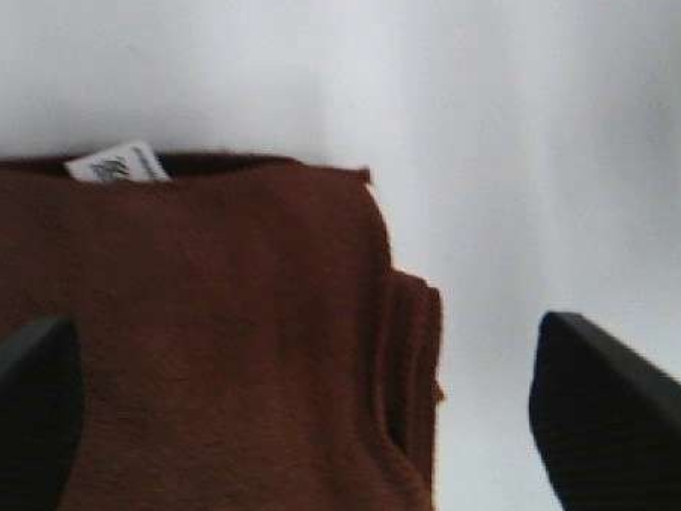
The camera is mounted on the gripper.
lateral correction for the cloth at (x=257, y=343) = left
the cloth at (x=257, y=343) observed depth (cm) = 21.8
